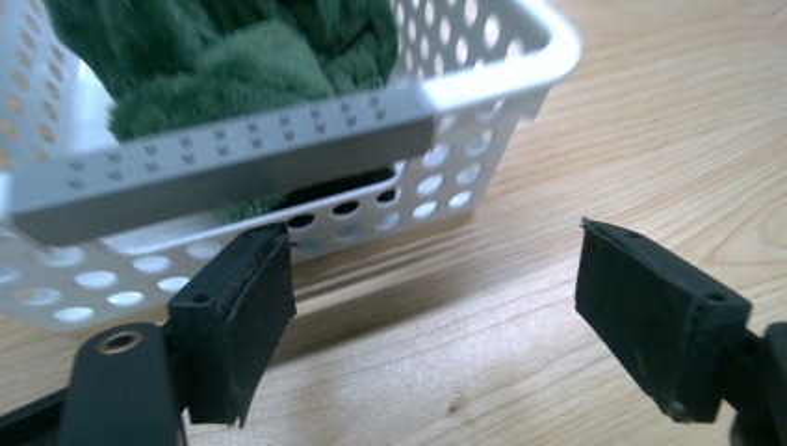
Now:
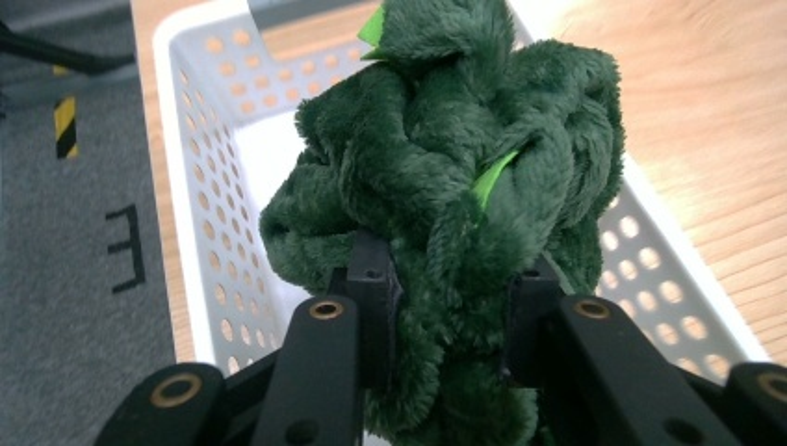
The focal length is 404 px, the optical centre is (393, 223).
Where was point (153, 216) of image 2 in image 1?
hidden
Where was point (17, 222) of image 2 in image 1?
out of view
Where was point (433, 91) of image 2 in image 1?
out of view
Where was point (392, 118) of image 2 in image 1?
out of view
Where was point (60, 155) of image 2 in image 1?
out of view
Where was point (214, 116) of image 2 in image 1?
out of view
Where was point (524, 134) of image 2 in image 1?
out of view
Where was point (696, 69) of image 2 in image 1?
out of view
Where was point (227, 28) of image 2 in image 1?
out of view
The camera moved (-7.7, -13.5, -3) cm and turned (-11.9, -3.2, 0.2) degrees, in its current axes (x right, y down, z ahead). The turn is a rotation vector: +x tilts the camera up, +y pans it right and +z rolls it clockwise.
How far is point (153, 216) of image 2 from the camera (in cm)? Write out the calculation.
Match in image 1: hidden, so can't triangulate
Estimated depth: about 93.0 cm
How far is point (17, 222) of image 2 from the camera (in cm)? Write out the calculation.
Match in image 1: out of view, so can't triangulate
Estimated depth: about 93.7 cm
